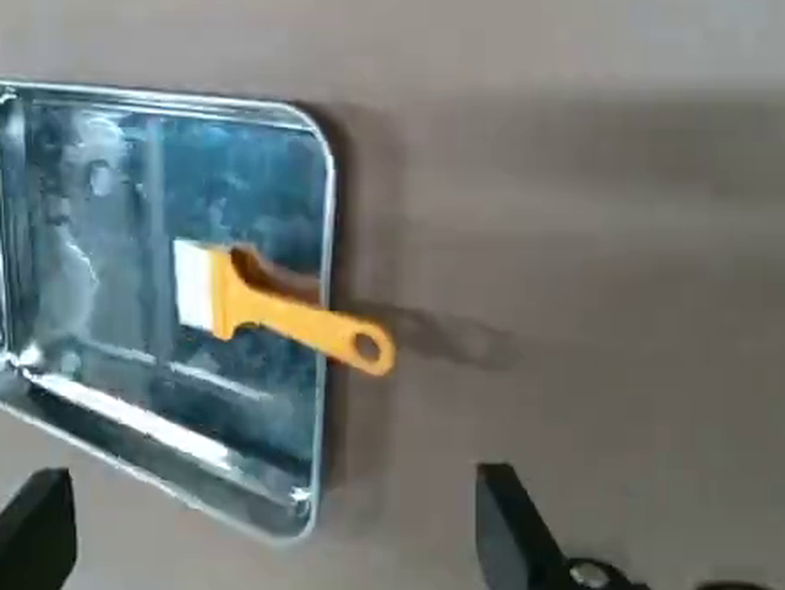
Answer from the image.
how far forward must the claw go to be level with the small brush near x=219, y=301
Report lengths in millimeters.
around 173 millimeters
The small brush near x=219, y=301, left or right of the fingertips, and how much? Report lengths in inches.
1.5 inches to the left
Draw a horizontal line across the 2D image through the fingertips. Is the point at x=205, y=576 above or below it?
below
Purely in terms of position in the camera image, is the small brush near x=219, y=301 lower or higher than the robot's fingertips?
higher
